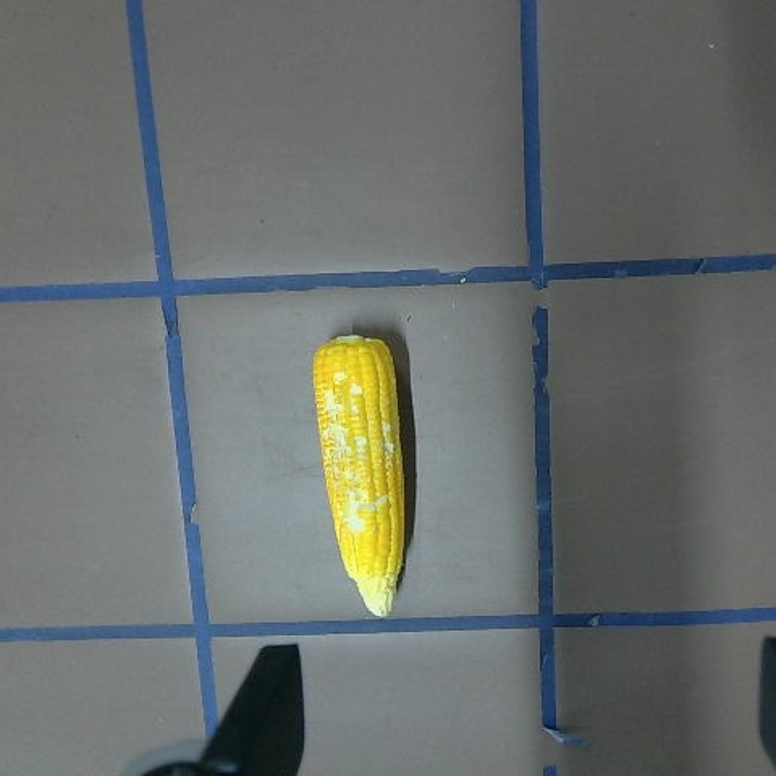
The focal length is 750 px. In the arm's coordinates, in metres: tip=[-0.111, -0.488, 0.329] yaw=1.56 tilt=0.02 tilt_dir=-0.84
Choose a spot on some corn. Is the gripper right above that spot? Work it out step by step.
Corn: pixel (356, 392)
Spot straight below the gripper: (496, 413)
Error right in the picture ≈ -0.083 m
Error up in the picture ≈ 0.022 m
Picture right, in the arm's axes = (cos(yaw), sin(yaw)) = (cos(1.56), sin(1.56)) = (0.011, 1.000)
Picture up, in the arm's axes = (-sin(yaw), cos(yaw)) = (-1.000, 0.011)
Move = error right × picture right + error up × picture up = -0.083 × (0.011, 1.000) + 0.022 × (-1.000, 0.011) = (-0.023, -0.083) m
Target = tip + move = (-0.111, -0.488) + (-0.023, -0.083) = (-0.134, -0.571) m
Distance to move = √((-0.023)² + (-0.083)²) = 0.086 m
Lined up (within 0.02 m)? 0.086 ≥ 0.02, so no
